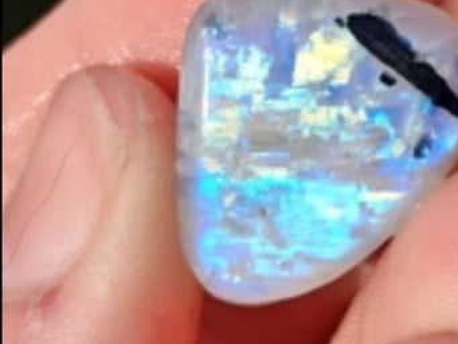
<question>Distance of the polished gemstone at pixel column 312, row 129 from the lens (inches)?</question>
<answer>It's roughly 5.2 inches from the lens.</answer>
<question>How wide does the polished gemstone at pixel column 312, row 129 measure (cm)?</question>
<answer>Just about 1.8 centimeters.</answer>
